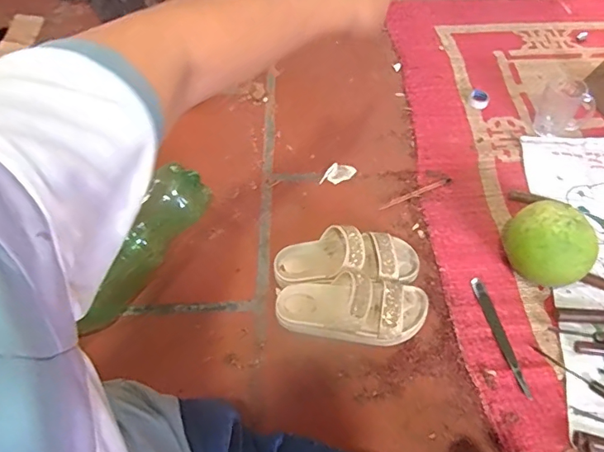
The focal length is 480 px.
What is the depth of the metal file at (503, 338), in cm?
75.5
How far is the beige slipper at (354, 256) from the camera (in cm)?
78.1
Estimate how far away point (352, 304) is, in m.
0.70
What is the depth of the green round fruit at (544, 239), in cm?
77.8
